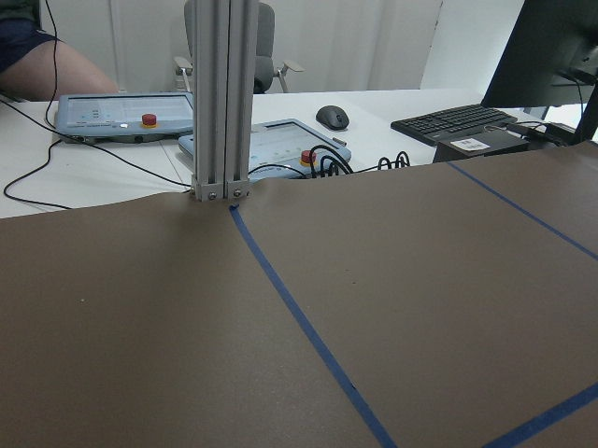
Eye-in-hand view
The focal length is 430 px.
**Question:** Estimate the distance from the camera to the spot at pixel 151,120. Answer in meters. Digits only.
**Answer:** 0.871

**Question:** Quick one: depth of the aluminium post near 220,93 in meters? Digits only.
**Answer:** 0.462

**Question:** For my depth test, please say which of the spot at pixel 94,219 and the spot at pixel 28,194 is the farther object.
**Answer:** spot at pixel 28,194

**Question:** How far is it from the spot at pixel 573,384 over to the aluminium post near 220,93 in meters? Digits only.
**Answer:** 0.431

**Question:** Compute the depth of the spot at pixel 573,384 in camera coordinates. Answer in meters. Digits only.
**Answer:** 0.366

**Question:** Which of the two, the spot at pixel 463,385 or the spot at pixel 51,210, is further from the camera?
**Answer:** spot at pixel 51,210

